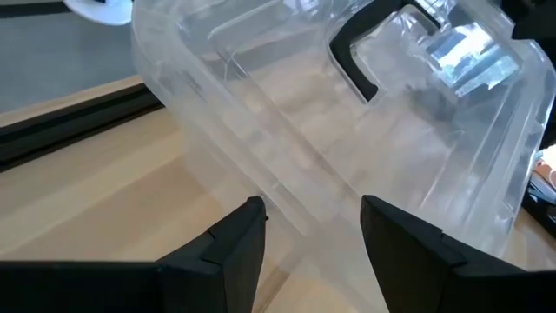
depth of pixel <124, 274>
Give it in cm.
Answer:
I'd say 3.5 cm.
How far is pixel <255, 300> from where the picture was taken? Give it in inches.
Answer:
About 8.7 in from the camera.
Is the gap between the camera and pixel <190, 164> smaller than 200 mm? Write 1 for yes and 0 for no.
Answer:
0
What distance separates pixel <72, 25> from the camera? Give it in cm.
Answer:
116.6 cm or so.
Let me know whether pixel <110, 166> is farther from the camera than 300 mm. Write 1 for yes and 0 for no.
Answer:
0
